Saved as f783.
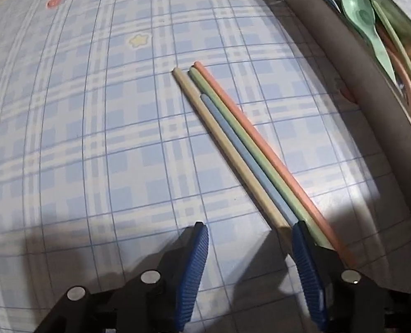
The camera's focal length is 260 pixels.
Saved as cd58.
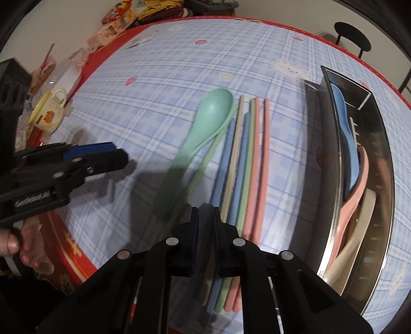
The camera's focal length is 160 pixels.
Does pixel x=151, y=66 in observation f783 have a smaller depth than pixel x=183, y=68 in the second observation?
Yep.
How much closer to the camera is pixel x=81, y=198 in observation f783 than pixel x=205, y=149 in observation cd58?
2.2 centimeters.
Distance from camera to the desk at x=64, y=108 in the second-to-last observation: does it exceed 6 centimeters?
Yep.
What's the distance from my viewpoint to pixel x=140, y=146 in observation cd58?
Roughly 17.6 centimeters.
